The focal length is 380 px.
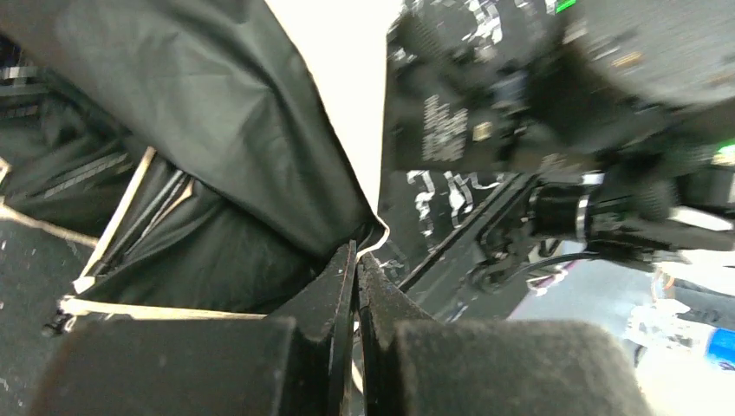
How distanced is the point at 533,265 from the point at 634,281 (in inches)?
12.71

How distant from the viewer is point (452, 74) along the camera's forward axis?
16.7 centimetres

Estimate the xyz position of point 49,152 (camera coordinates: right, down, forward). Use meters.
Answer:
(-0.164, -0.031, 0.196)

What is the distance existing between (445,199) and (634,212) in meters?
0.181

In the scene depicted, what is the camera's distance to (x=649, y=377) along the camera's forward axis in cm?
71.0

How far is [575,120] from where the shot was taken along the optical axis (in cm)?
13.2

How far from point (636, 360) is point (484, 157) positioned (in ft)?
2.368

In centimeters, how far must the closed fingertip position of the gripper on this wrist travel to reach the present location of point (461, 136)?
7.5

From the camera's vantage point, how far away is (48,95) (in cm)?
18.7

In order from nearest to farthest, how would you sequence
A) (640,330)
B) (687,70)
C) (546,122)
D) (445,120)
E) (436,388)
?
(436,388) < (687,70) < (546,122) < (445,120) < (640,330)

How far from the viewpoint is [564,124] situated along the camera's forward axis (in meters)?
0.139

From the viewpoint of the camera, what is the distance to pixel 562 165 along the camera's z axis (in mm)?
179

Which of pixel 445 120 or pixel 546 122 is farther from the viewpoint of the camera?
pixel 445 120

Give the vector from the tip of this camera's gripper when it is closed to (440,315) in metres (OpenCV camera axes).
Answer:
(0.079, 0.082, 0.211)

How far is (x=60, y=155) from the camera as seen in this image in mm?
197

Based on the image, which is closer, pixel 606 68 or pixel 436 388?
pixel 436 388

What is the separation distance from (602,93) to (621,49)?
14mm

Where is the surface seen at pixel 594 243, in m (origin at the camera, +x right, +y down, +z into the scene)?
(0.218, 0.029, 0.348)

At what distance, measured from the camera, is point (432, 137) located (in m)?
0.174

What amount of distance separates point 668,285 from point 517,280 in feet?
1.635

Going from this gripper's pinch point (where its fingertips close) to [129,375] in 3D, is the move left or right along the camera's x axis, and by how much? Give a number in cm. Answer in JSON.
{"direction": "left", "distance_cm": 1.7}

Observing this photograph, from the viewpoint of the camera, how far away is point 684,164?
150mm

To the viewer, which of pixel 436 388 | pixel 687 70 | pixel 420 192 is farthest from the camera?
pixel 420 192

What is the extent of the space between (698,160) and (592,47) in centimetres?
9.0

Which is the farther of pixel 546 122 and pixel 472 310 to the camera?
pixel 472 310

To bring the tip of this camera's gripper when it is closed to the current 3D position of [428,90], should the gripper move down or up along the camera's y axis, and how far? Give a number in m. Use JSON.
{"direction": "up", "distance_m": 0.072}

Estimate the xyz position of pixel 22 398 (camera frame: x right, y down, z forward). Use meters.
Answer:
(-0.171, 0.095, 0.188)
